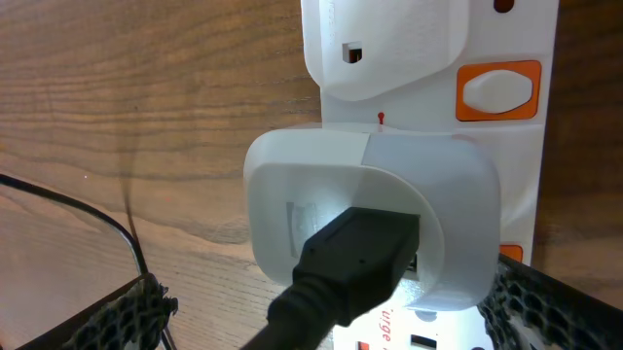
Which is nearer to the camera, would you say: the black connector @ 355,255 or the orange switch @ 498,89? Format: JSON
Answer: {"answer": "black connector"}
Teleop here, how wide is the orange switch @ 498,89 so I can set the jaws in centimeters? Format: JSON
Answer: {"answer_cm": 2.1}
